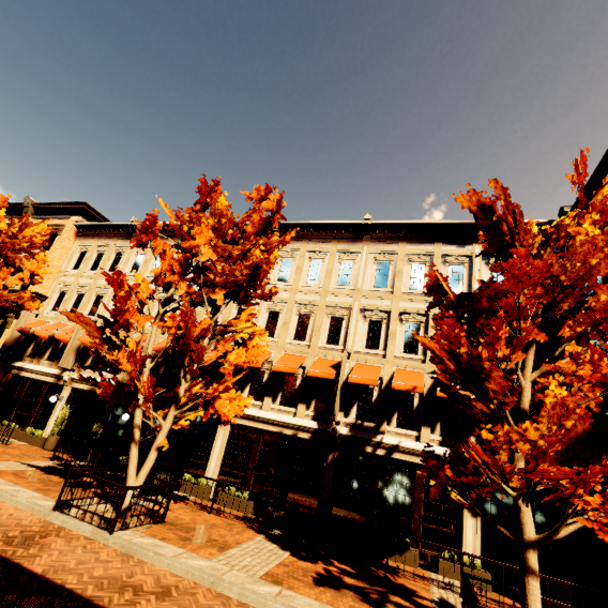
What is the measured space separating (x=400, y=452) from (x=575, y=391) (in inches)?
306

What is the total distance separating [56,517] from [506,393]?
436 inches

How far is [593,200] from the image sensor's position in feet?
22.9

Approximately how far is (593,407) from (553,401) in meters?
0.65

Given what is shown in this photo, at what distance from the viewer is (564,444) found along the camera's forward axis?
21.4 ft

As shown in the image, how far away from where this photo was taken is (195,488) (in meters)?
14.0

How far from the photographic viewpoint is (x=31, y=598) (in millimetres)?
5443

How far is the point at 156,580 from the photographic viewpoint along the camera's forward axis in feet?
22.5

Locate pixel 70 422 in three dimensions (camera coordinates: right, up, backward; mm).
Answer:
(-12136, -6125, -17824)

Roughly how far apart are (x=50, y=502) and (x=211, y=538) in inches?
179

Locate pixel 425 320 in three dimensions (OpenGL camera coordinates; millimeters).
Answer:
(5258, -711, -14845)

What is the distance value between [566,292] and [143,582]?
1046 centimetres

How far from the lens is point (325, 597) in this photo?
7493 mm

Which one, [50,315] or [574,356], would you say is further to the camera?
[50,315]

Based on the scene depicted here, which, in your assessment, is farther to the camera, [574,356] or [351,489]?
[351,489]

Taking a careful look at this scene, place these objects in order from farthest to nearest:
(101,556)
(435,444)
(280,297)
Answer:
(280,297), (435,444), (101,556)

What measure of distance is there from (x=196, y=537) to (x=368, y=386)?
318 inches

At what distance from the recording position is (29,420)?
734 inches

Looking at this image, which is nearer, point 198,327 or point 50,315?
point 198,327

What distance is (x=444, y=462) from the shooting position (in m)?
7.74

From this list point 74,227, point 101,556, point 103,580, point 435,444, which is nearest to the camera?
point 103,580

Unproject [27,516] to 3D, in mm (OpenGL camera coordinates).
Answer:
(-6913, -5302, -8606)

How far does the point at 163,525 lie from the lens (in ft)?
32.2
